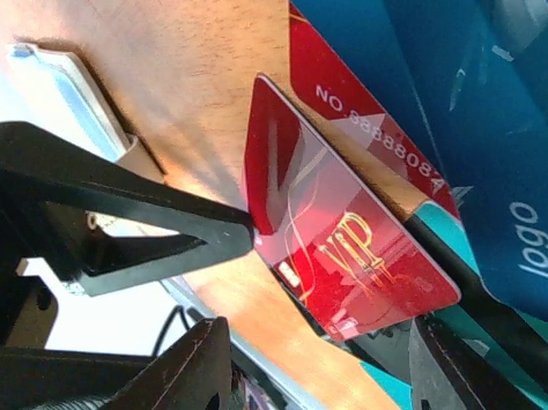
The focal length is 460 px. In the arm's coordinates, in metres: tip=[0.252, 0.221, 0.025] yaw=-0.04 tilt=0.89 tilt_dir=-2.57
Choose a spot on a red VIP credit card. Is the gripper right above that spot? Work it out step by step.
Red VIP credit card: at (338, 247)
Going straight down, the gripper lands at: (372, 290)
Gap right in the image ≈ -0.012 m
Gap up in the image ≈ 0.005 m
Image right, in the arm's axes = (cos(yaw), sin(yaw)) = (cos(-0.04), sin(-0.04)) = (0.999, -0.040)
Image up, in the arm's axes = (-sin(yaw), cos(yaw)) = (0.040, 0.999)
Move = gap right × image right + gap up × image up = -0.012 × (0.999, -0.040) + 0.005 × (0.040, 0.999) = (-0.012, 0.005) m
New position = tip + move = (0.252, 0.221) + (-0.012, 0.005) = (0.240, 0.226) m
Distance to move = √((-0.012)² + 0.005²) = 0.013 m
Lined up (within 0.02 m)? 0.013 < 0.02, so yes
